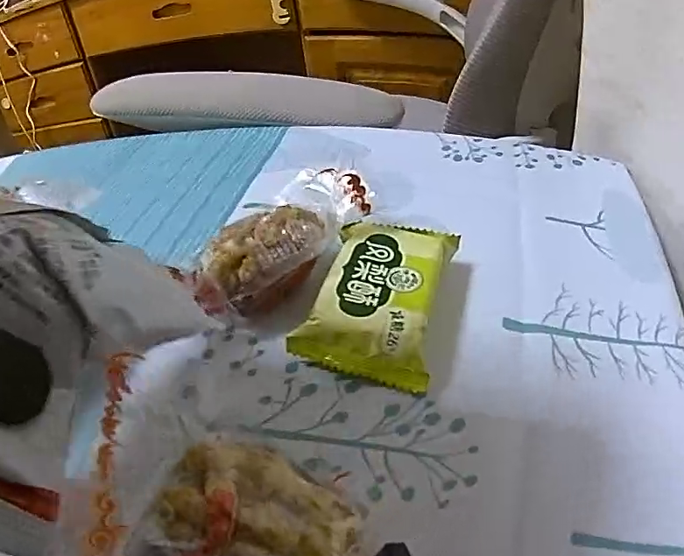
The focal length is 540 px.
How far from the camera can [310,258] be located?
7.79 inches

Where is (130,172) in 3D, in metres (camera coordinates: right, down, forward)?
(-0.126, -0.070, 0.310)

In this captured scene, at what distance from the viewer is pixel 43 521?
0.084 meters

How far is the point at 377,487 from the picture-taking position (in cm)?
14.9

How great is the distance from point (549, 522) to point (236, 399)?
11.0 centimetres

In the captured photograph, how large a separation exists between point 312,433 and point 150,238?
14.2 centimetres

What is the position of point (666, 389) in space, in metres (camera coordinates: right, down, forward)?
(0.120, 0.032, 0.169)

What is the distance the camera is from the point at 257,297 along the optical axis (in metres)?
0.196

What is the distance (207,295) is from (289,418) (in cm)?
5.4

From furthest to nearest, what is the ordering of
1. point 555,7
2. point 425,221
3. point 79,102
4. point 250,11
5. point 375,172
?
point 79,102 → point 250,11 → point 555,7 → point 375,172 → point 425,221

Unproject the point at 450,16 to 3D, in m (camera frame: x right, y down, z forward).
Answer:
(0.172, -0.409, 0.744)

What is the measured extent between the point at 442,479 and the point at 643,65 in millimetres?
236

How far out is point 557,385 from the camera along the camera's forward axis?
17.3cm

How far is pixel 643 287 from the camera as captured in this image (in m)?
0.208

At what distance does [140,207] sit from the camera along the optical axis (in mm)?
278

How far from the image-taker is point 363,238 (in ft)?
0.677

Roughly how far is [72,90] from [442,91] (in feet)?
2.616

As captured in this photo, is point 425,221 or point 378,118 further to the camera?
point 378,118

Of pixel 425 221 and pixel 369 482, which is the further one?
pixel 425 221

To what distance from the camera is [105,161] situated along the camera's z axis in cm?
33.0

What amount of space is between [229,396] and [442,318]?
8.3cm

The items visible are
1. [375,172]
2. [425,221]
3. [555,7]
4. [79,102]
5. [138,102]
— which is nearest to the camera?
[425,221]
